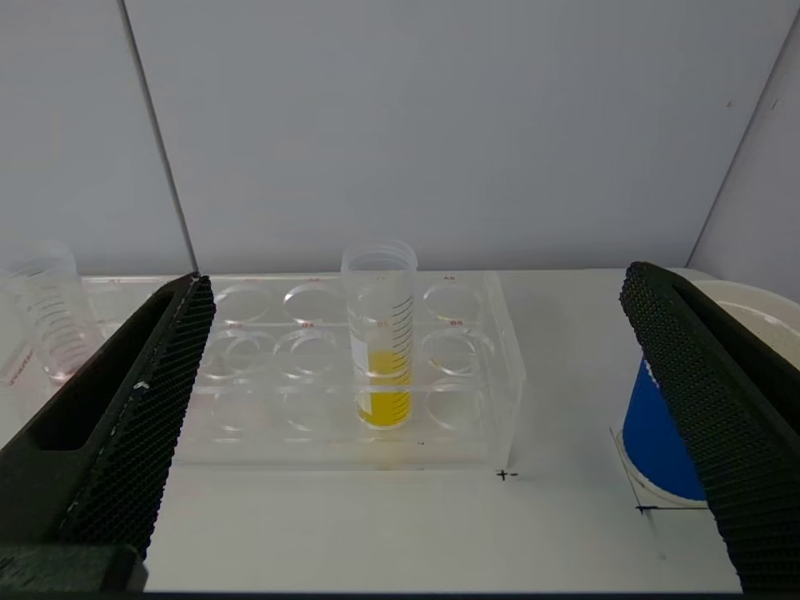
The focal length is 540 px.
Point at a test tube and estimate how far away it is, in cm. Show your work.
Pixel: (388, 347)
Edges: (350, 334), (412, 334)
Span in pixels = 412 − 350 = 62 px
True span ≈ 2.7 cm
Depth = focal length × true span / span in pixels = 540 × 2.7 / 62 = 23.5 cm
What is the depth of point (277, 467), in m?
0.287
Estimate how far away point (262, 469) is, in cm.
28.5
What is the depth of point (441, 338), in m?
0.275
